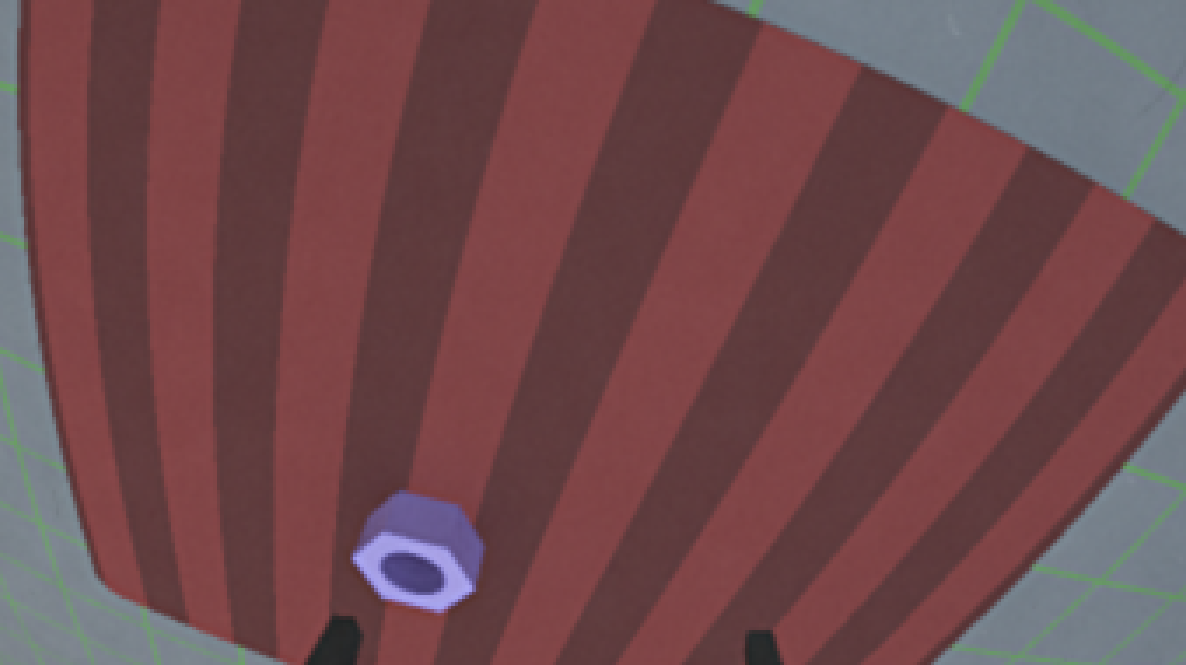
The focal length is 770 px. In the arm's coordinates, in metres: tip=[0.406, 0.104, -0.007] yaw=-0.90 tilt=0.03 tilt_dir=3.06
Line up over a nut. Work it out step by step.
Nut: at (425, 533)
Spot straight below the gripper: (574, 446)
Gap right in the picture ~ -0.034 m
Gap up in the picture ~ -0.017 m
Picture right, in the arm's axes = (cos(yaw), sin(yaw)) = (cos(-0.90), sin(-0.90)) = (0.622, -0.783)
Picture up, in the arm's axes = (-sin(yaw), cos(yaw)) = (0.783, 0.622)
Move = gap right * picture right + gap up * picture up = -0.034 * (0.622, -0.783) + (-0.017) * (0.783, 0.622) = (-0.034, 0.016) m
Goal = tip + move = (0.406, 0.104) + (-0.034, 0.016) = (0.372, 0.120) m
Distance to move = sqrt((-0.034)**2 + 0.016**2) = 0.038 m
Already lined up (within 0.02 m)? 0.038 >= 0.02, so no
